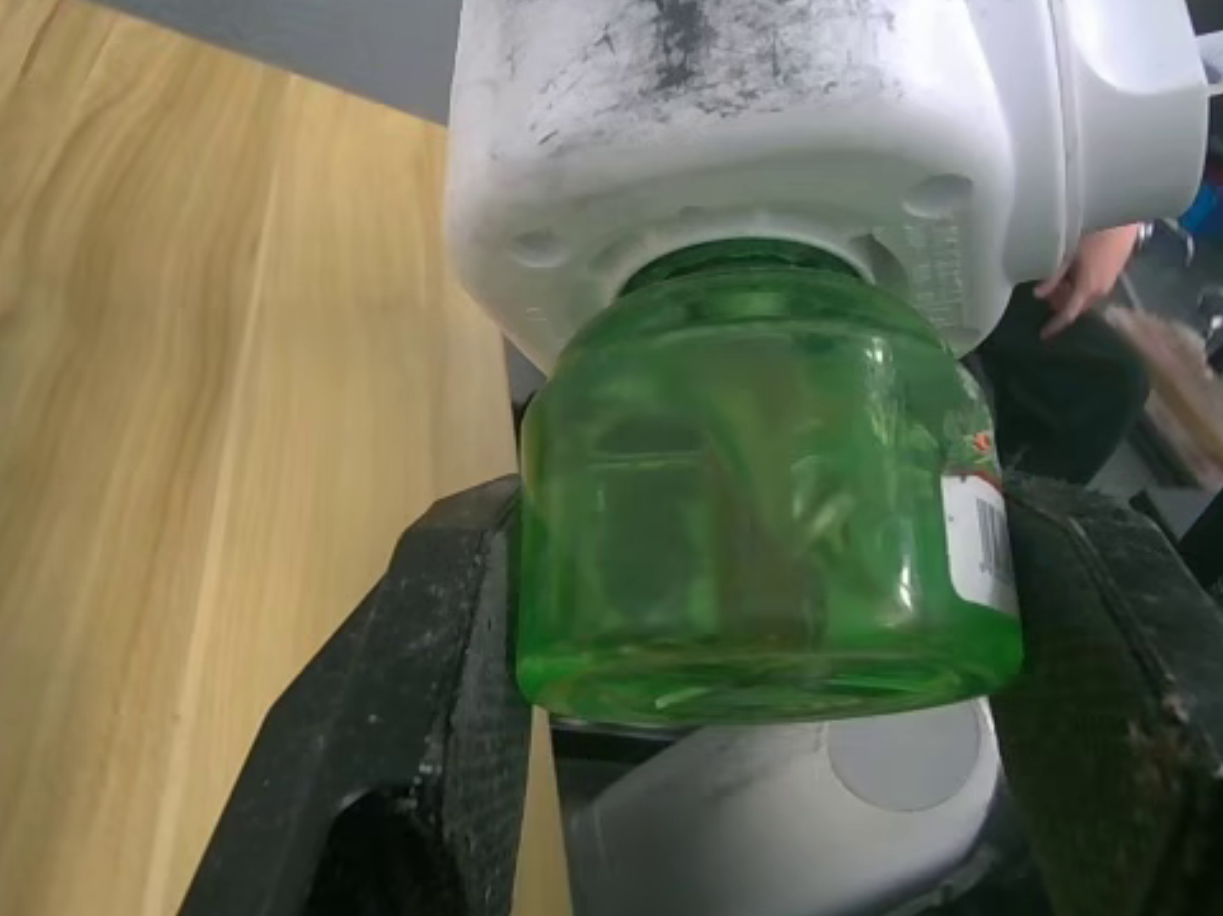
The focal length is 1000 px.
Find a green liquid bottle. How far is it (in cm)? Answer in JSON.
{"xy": [761, 510], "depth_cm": 7.0}
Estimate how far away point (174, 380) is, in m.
0.317
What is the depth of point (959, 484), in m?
0.075
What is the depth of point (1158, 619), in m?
0.066
